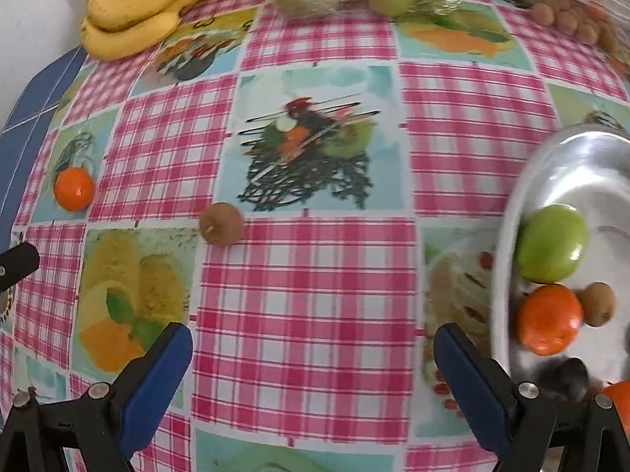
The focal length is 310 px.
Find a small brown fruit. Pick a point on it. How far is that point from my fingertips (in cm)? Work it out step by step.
Where the fingertips would meet: at (313, 325), depth ≈ 12.9 cm
Small brown fruit: at (221, 222), depth ≈ 16.4 cm
Ahead = object depth - fingertip depth = 16.4 - 12.9 = 3.5 cm
Right of the fingertips ≈ -5.0 cm
Down from the fingertips ≈ -4.6 cm
Distance = √(ahead² + right² + down²) = √(3.5² + (-5.0)² + (-4.6)²) = 7.6 cm
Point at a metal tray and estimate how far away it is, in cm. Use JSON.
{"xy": [570, 158], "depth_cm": 13.6}
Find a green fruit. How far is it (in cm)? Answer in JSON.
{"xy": [553, 238], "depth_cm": 11.6}
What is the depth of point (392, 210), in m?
0.17
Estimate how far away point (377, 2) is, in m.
0.20
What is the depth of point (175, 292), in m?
0.18
